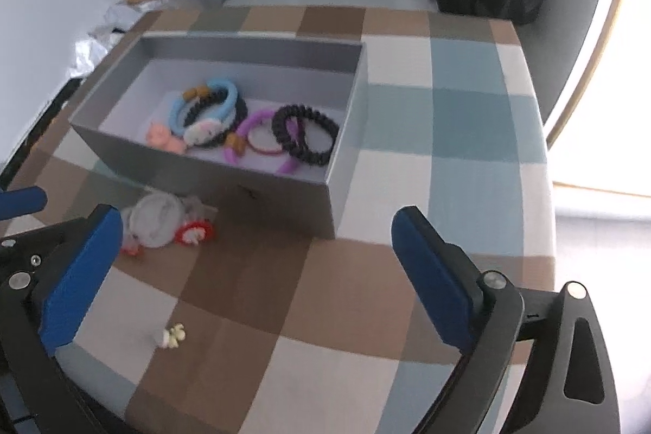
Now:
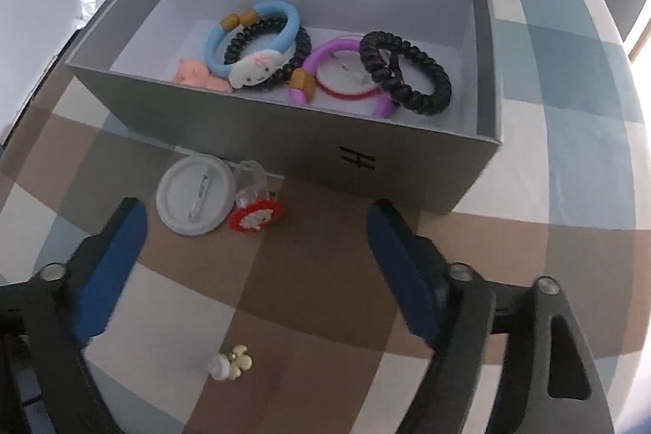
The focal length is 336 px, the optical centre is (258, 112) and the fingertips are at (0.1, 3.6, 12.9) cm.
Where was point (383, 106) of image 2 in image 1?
[290, 160]
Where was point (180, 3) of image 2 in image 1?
[154, 77]
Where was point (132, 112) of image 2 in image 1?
[114, 159]
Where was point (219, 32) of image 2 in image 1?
[181, 101]
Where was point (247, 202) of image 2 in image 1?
[188, 225]
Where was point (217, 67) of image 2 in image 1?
[177, 129]
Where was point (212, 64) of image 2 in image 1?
[174, 126]
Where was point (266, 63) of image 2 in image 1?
[209, 129]
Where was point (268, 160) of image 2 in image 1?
[208, 197]
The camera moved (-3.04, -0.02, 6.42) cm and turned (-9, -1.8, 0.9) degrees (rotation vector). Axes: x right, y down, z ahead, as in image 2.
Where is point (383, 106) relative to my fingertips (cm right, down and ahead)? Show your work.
Match in image 1: (290, 160)
Lens distortion: small
With the camera's turn undone = (290, 160) rotated by (9, 1.8, -0.9) degrees = (301, 106)
Disparity in x = 301 - 383 = -82 px
Pixels from centre = 301 - 258 = 43 px
Depth = (focal length × move right - pixels from centre × move ahead) / disparity = (336 × (-3.04) - 43 × 6.42) / (-82) = (-1021.44 - 276.06) / (-82) = -1297.5 / (-82) = 15.8 cm
Right of the camera ≈ 6.2 cm
Down from the camera ≈ -0.3 cm
From the fingertips = (right, down, depth) - fingertips = (6.2, -0.3, 15.8) - (0.1, 3.6, 12.9) = (6.1, -3.9, 2.9) cm
Is that point where the fingertips would close? no
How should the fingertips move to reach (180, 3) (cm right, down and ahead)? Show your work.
Match in image 1: (154, 77)
Lens distortion: too large to triangulate
Depth by eye ≈ 21.2 cm
Right of the camera ≈ -5.3 cm
Down from the camera ≈ -7.3 cm
From the fingertips = (right, down, depth) - fingertips = (-5.3, -7.3, 21.2) - (0.1, 3.6, 12.9) = (-5.4, -10.9, 8.3) cm
Is that point where the fingertips would close? no
